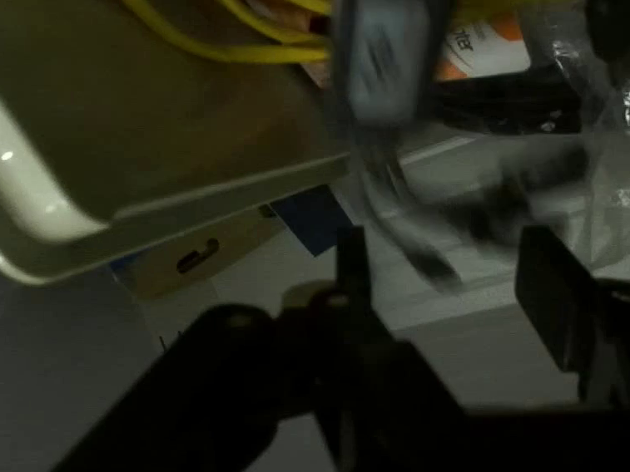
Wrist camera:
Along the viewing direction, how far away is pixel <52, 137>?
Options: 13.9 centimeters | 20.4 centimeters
13.9 centimeters
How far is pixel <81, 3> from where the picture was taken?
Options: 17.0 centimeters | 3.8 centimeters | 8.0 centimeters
17.0 centimeters
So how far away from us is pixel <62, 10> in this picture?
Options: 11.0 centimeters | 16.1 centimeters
16.1 centimeters
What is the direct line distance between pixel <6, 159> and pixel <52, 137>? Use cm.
1.1 centimeters
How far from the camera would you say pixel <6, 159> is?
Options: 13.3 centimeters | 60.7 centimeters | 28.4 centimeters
13.3 centimeters
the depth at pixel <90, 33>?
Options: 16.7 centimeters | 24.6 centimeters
16.7 centimeters
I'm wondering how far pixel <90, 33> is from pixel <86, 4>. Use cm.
1.1 centimeters
